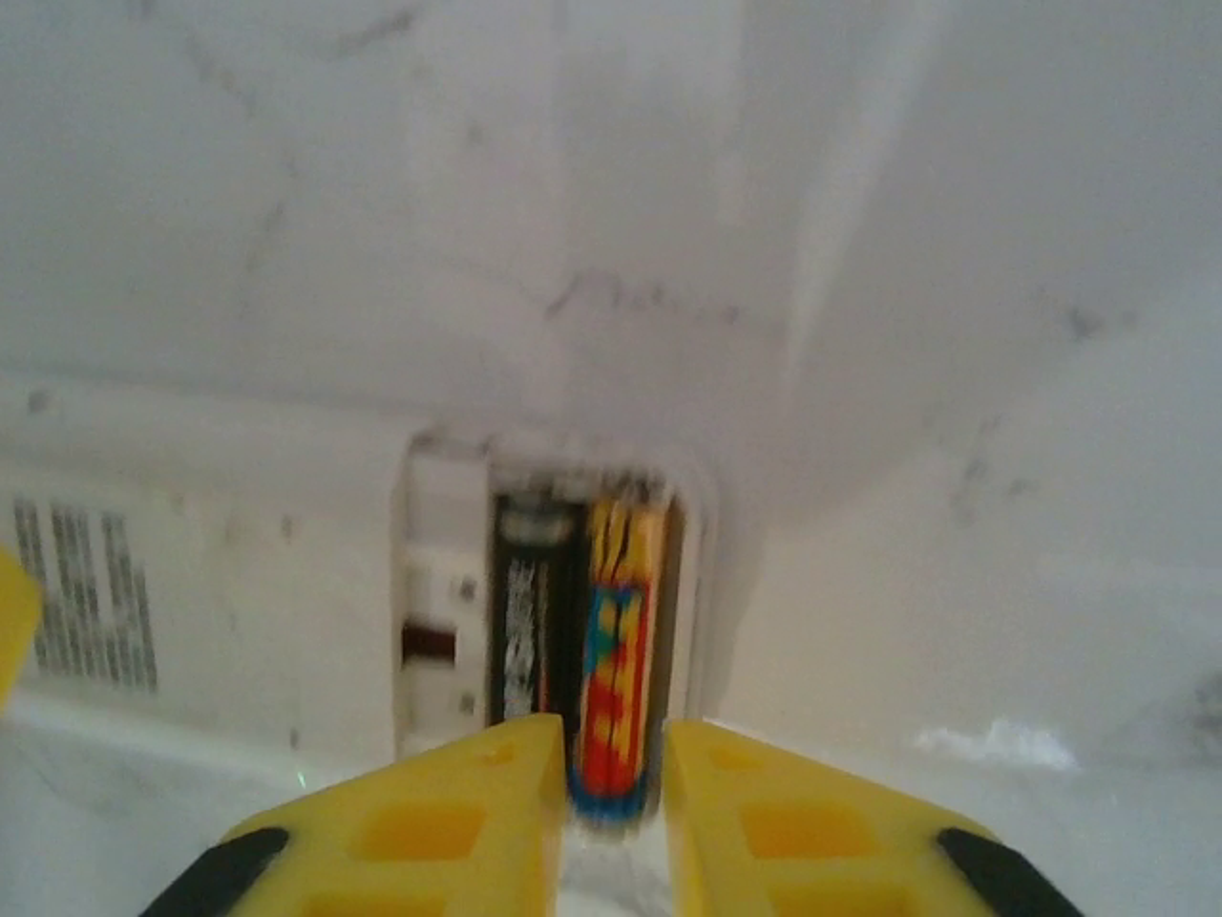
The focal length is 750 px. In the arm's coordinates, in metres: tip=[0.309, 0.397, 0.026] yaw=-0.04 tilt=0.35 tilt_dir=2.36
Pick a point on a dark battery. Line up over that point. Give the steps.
Dark battery: at (526, 612)
Spot straight below the gripper: (615, 755)
Offset right in the picture ≈ -0.011 m
Offset up in the picture ≈ 0.019 m
Picture right, in the arm's axes = (cos(yaw), sin(yaw)) = (cos(-0.04), sin(-0.04)) = (0.999, -0.040)
Picture up, in the arm's axes = (-sin(yaw), cos(yaw)) = (0.040, 0.999)
Move = offset right × picture right + offset up × picture up = -0.011 × (0.999, -0.040) + 0.019 × (0.040, 0.999) = (-0.010, 0.019) m
New position = tip + move = (0.309, 0.397) + (-0.010, 0.019) = (0.299, 0.416) m
Length of the move = √((-0.010)² + 0.019²) = 0.021 m
Lined up before the move (within 0.02 m)? 0.021 ≥ 0.02, so no
